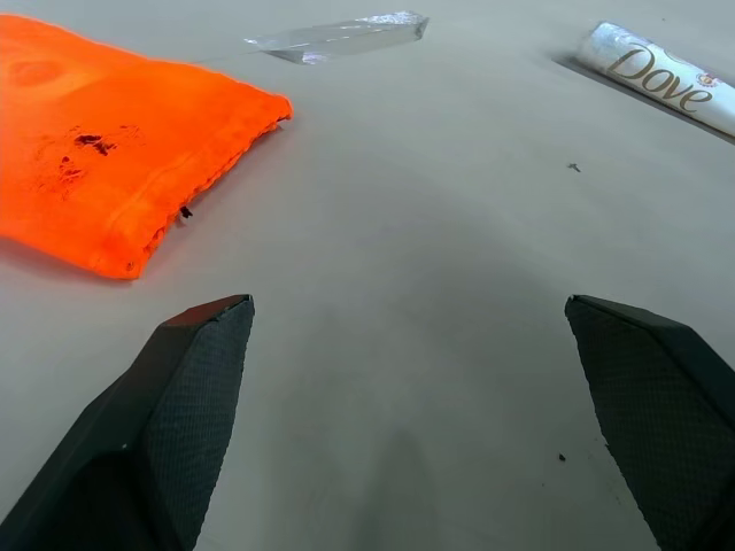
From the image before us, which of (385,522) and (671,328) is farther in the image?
(385,522)

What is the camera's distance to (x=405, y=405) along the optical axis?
0.452 ft

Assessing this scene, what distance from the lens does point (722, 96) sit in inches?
11.91

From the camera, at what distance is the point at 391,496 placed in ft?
0.393

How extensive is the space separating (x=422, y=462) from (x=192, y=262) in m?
0.108

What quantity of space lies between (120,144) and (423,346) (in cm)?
14.3

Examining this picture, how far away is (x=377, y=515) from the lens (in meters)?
0.116

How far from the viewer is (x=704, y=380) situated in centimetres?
6.4

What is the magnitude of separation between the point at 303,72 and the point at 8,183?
179 mm

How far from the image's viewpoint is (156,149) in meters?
0.182

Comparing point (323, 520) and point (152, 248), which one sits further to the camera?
point (152, 248)

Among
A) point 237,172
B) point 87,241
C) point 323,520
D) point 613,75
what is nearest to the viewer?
point 323,520

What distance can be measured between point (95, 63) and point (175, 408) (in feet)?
0.778

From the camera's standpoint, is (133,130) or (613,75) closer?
(133,130)

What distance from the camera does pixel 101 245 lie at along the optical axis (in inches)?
5.97

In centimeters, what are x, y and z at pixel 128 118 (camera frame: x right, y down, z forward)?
(-10.3, -6.8, 19.2)

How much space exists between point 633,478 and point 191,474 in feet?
0.239

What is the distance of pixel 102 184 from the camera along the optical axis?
16.3cm

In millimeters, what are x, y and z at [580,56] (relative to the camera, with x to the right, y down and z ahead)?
(167, -174, 352)

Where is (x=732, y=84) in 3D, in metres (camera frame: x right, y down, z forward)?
(0.302, -0.161, 0.371)

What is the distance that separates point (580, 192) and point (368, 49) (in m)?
0.183

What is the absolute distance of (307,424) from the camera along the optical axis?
129mm

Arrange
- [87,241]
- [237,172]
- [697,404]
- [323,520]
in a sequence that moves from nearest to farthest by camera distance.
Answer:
1. [697,404]
2. [323,520]
3. [87,241]
4. [237,172]
